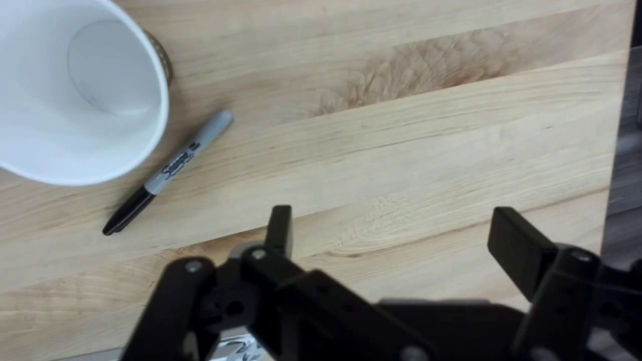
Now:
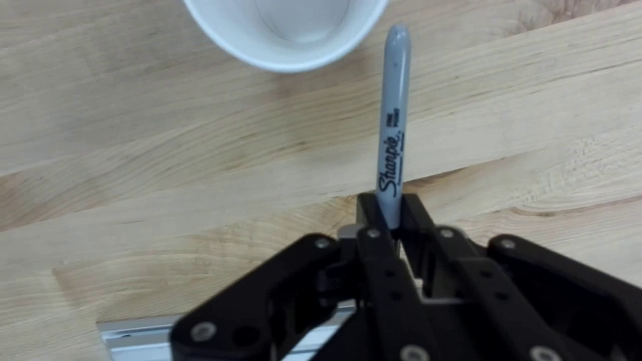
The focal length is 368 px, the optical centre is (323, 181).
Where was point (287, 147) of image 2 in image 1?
[113, 206]
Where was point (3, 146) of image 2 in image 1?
out of view
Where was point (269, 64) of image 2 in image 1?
[44, 180]
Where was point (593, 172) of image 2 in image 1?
[387, 222]
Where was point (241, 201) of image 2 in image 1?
[65, 258]
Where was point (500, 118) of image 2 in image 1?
[312, 181]
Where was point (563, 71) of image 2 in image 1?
[359, 145]
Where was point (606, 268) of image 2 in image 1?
[402, 294]
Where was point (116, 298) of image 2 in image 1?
out of view
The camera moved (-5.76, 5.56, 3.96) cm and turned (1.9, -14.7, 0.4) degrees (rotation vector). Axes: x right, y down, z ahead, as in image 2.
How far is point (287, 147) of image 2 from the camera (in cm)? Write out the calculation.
Same point in image 1: (113, 206)
Lens distortion: small
Without the rotation = (113, 206) rotated by (-1.9, 14.7, -0.4) degrees = (224, 216)
Shift in y = 216 − 147 = 69 px
Pixels from centre = 216 − 181 = 35 px
Depth = (focal length × move down − pixels from centre × move ahead) / shift = (368 × 5.56 − 35 × 3.96) / 69 = (2046.08 − 138.6) / 69 = 1907.48 / 69 = 27.6 cm
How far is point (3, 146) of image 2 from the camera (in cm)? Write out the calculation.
Same point in image 1: out of view, so can't triangulate
Depth ≈ 27.9 cm
